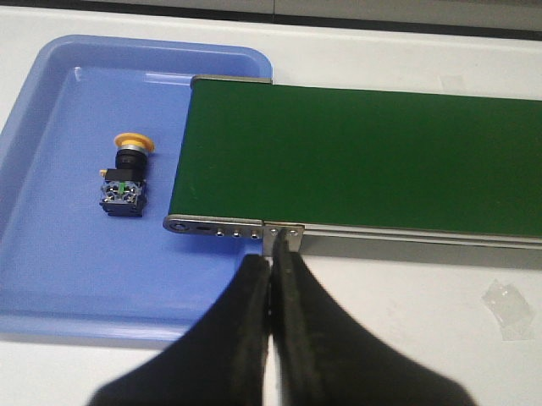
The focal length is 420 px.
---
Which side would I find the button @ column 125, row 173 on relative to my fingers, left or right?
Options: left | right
left
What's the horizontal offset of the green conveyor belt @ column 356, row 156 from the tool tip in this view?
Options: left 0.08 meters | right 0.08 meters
right 0.08 meters
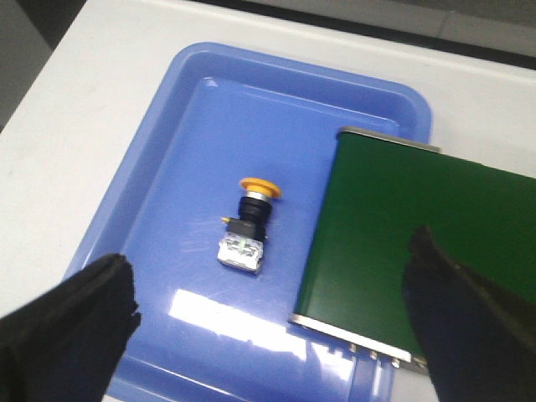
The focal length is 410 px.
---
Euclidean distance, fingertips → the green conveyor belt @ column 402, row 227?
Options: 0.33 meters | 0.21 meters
0.21 meters
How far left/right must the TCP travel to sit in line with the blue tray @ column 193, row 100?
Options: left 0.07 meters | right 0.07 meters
left 0.07 meters
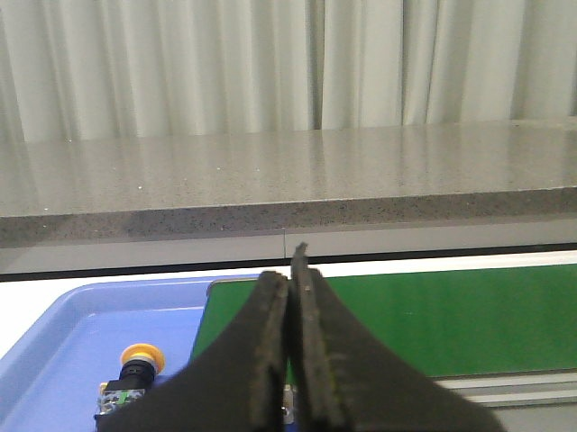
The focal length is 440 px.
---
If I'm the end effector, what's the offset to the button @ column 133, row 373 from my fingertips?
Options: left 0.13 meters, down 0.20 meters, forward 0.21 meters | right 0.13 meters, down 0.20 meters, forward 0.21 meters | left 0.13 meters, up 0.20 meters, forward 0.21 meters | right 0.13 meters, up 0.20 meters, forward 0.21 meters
left 0.13 meters, down 0.20 meters, forward 0.21 meters
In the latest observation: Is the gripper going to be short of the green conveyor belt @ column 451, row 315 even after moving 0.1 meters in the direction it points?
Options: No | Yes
Yes
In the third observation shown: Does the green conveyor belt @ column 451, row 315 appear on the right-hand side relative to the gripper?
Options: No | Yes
Yes
